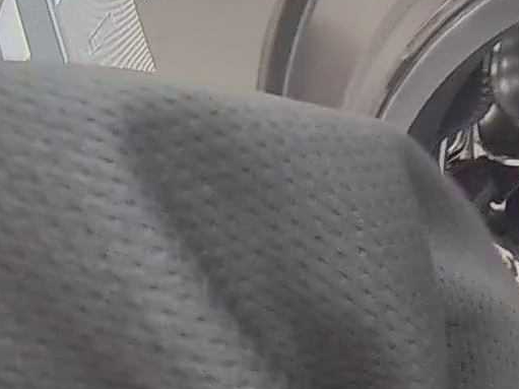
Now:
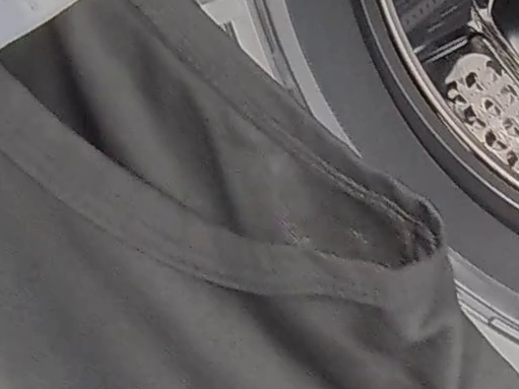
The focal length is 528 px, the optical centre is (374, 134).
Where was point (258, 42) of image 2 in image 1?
hidden
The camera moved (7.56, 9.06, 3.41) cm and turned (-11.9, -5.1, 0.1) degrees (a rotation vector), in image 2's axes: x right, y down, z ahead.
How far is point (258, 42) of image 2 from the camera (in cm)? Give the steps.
In image 1: hidden, so can't triangulate
Estimated depth ≈ 29.5 cm
